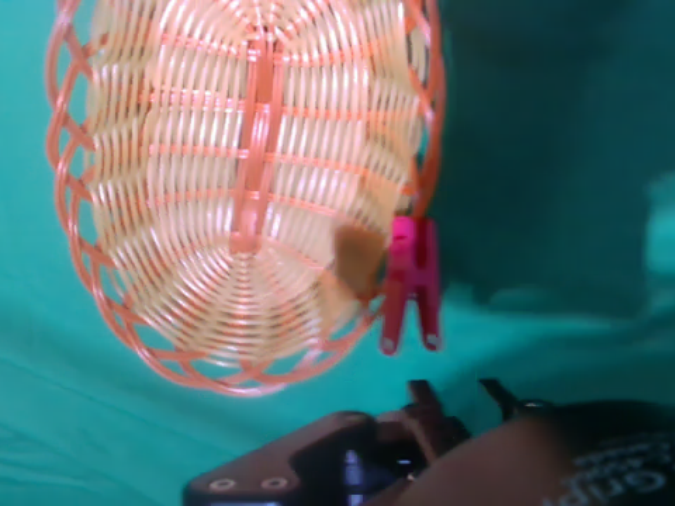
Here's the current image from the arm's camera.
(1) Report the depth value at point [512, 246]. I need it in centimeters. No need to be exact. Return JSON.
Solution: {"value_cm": 29}
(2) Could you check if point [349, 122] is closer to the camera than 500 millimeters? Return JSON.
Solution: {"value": true}
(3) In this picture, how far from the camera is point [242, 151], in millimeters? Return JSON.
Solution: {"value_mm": 274}
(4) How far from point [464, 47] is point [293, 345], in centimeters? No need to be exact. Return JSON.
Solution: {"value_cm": 15}
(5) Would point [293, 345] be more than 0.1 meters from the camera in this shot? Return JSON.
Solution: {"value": true}
